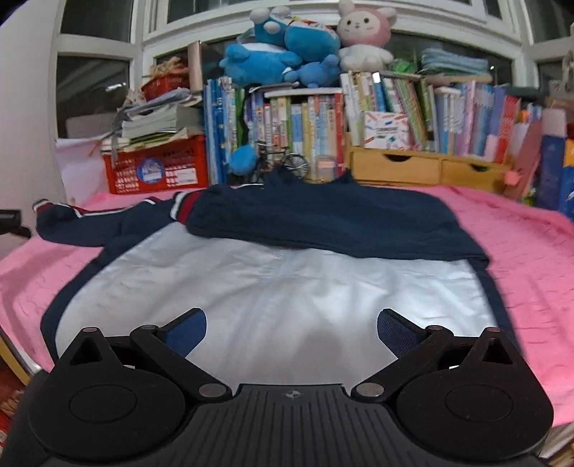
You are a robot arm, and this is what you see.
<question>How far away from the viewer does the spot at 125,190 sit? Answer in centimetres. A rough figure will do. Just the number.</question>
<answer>70</answer>
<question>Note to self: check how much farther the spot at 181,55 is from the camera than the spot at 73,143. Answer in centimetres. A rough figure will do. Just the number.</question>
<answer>20</answer>
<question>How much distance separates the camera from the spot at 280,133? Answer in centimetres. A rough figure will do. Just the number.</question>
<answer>65</answer>
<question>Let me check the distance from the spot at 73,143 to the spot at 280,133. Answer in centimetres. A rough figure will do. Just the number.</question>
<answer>59</answer>
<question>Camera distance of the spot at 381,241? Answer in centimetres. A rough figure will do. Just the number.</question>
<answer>28</answer>
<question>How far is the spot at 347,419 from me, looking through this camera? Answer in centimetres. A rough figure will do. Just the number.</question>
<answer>5</answer>
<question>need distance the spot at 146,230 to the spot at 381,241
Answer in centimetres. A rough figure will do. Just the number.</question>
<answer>31</answer>
